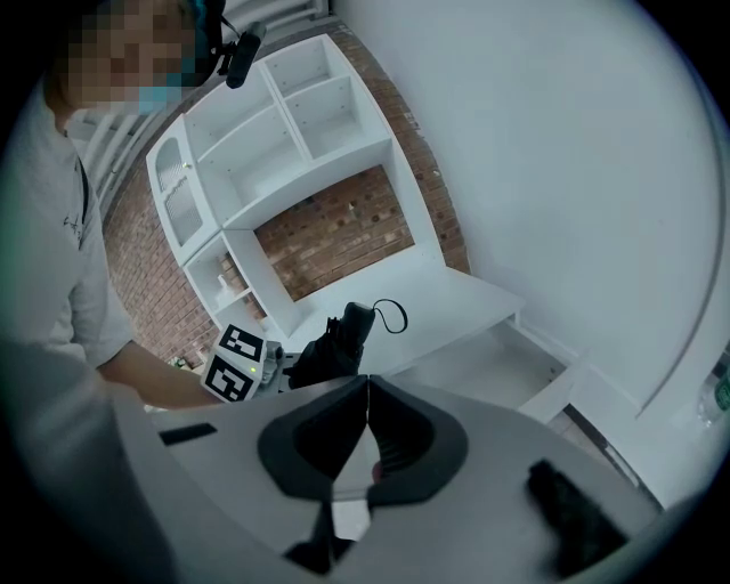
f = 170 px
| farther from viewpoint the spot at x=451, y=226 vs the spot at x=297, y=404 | the spot at x=451, y=226 |
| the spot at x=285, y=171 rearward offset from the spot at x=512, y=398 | 43.7 centimetres |
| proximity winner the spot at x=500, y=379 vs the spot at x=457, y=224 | the spot at x=500, y=379 |
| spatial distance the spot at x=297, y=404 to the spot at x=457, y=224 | 109.0 centimetres |
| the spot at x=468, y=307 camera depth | 36.4 centimetres |
